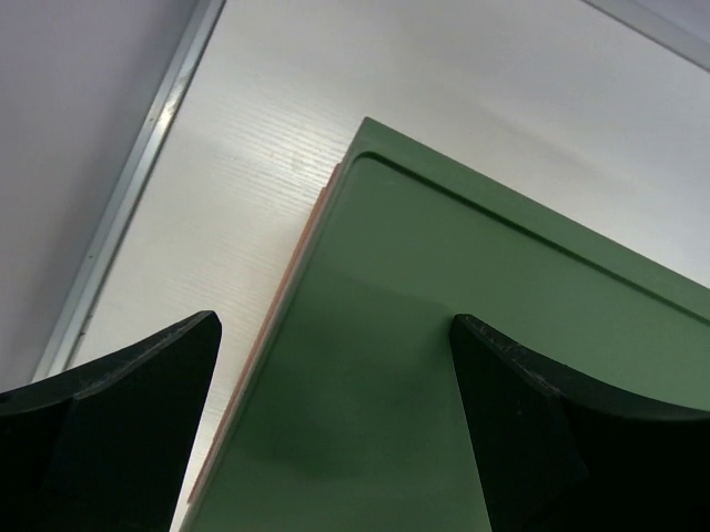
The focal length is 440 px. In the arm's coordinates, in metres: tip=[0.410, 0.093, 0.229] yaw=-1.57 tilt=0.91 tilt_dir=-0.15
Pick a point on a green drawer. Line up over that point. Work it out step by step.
Green drawer: at (346, 440)
Going straight down, the gripper lands at: (333, 322)
Offset right in the picture ≈ 0.004 m
Offset up in the picture ≈ -0.039 m
Picture right, in the arm's axes = (cos(yaw), sin(yaw)) = (cos(-1.57), sin(-1.57)) = (0.001, -1.000)
Picture up, in the arm's axes = (-sin(yaw), cos(yaw)) = (1.000, 0.001)
Move = offset right · picture right + offset up · picture up = 0.004 · (0.001, -1.000) + (-0.039) · (1.000, 0.001) = (-0.039, -0.004) m
New position = tip + move = (0.410, 0.093) + (-0.039, -0.004) = (0.371, 0.089) m
Length of the move = √((-0.039)² + (-0.004)²) = 0.039 m
Lined up before moving (within 0.02 m)? 0.039 ≥ 0.02, so no
